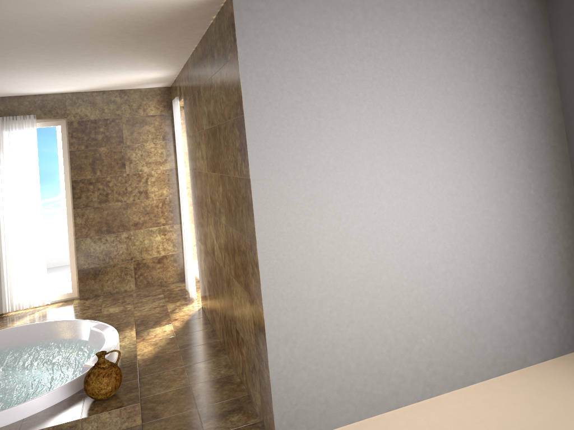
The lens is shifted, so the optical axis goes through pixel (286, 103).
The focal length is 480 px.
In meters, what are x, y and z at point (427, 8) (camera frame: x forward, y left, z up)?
(3.19, -0.93, 0.63)

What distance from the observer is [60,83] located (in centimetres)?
523

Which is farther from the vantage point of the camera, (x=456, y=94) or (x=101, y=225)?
(x=101, y=225)

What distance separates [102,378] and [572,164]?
343 cm

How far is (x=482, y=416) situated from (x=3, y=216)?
525 centimetres

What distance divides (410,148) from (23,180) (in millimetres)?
4746

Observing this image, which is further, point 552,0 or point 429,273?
point 552,0

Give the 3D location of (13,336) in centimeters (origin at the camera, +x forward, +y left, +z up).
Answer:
(432, 244, -208)

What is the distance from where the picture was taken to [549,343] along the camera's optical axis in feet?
10.5

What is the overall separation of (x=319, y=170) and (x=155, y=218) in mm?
3940

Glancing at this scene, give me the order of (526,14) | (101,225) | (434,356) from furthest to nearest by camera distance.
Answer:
(101,225) > (526,14) > (434,356)

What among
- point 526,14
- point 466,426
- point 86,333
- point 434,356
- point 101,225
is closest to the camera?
point 466,426

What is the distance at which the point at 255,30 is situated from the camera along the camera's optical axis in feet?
9.17

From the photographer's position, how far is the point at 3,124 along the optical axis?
570cm

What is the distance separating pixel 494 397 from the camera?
284cm

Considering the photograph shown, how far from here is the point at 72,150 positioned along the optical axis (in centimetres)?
591

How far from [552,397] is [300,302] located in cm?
156

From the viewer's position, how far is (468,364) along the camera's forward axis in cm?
300

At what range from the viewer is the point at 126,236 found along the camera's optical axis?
6008mm

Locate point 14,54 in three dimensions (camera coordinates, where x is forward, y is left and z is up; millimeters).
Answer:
(3718, 2088, 382)

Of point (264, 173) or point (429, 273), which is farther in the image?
point (429, 273)

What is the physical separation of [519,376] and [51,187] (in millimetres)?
20588

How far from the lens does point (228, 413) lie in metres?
2.96
